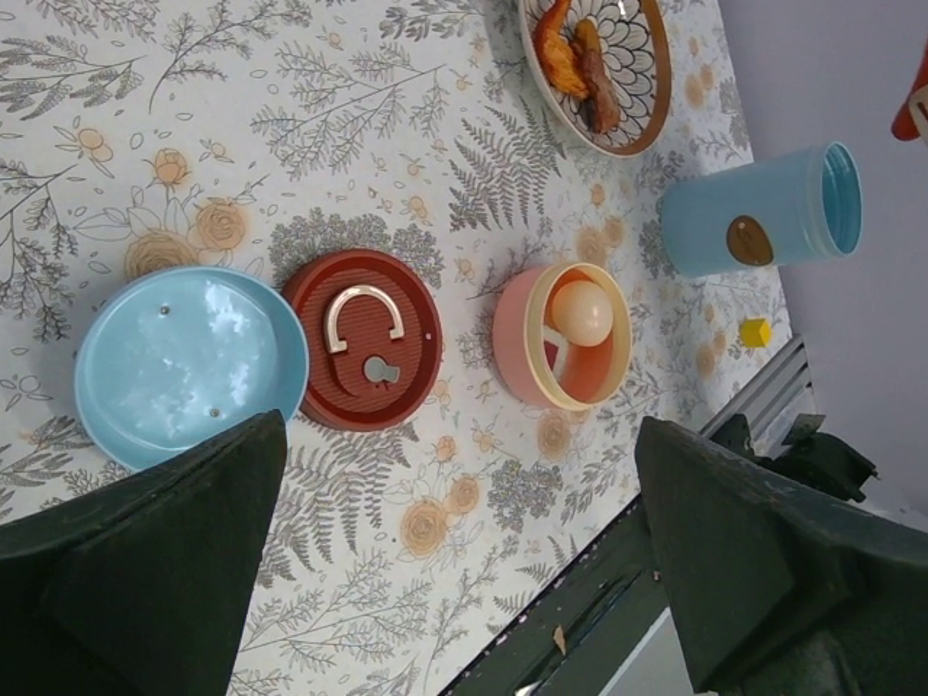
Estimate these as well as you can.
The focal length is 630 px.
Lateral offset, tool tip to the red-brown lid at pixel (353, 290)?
2.8 inches to the left.
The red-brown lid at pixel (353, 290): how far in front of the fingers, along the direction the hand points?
7.7 inches.
